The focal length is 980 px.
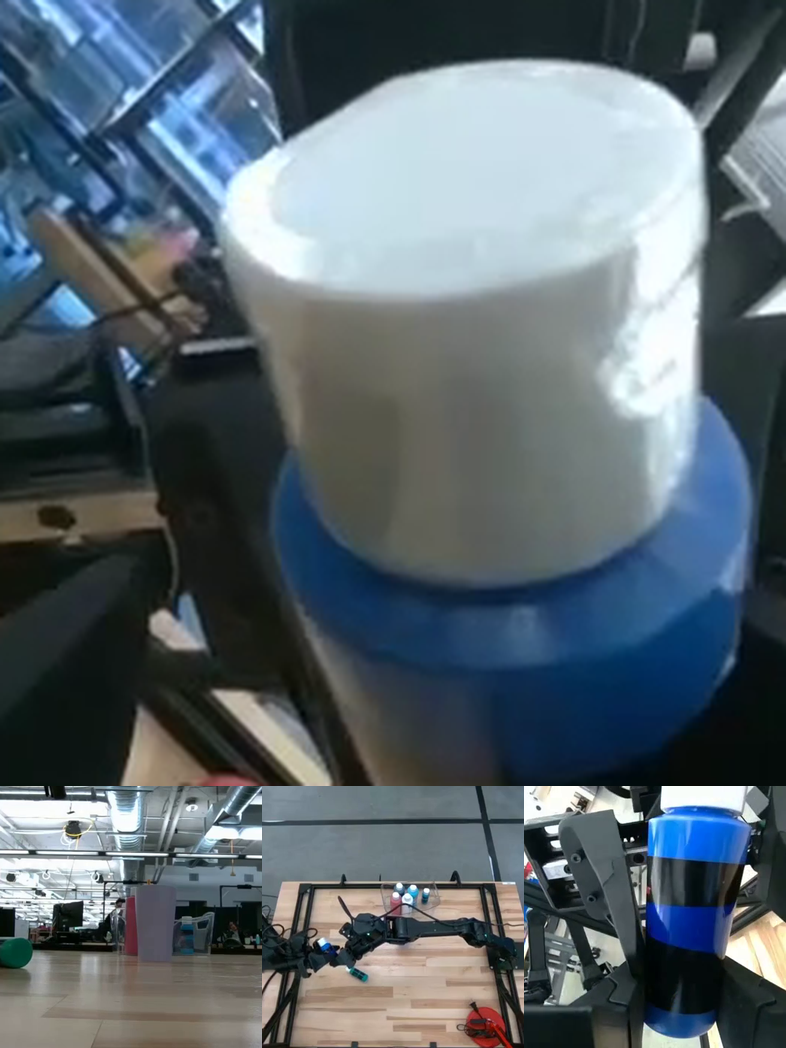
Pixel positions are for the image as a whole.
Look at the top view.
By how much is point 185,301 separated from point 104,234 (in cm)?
30.6

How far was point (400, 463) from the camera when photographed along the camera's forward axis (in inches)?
2.46

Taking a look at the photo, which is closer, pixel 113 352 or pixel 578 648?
pixel 578 648

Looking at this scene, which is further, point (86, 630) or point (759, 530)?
point (759, 530)

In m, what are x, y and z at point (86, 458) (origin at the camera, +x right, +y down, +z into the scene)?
(-0.049, 0.010, 0.153)

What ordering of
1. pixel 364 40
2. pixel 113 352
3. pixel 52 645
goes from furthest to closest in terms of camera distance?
1. pixel 113 352
2. pixel 364 40
3. pixel 52 645

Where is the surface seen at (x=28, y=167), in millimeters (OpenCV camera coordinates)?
(-1645, -1015, 4338)

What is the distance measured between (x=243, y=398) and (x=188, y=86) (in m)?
4.605

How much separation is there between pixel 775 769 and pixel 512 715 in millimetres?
31

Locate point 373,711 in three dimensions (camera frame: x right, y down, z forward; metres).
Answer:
(-0.002, 0.024, 0.074)

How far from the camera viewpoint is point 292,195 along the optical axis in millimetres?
64

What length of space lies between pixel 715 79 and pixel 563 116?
15.3 cm

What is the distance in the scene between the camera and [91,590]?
91 millimetres

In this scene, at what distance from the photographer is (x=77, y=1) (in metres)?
4.341

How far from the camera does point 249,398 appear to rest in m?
0.138

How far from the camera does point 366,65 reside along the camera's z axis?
0.437 ft

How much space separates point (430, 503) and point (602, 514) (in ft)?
0.038

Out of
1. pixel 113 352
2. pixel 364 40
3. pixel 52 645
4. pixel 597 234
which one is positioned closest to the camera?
pixel 597 234

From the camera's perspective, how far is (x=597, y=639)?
6.7cm

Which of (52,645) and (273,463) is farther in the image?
(273,463)

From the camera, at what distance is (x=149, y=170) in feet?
14.453

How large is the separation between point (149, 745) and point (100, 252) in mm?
1631

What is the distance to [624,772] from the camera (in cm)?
7.7
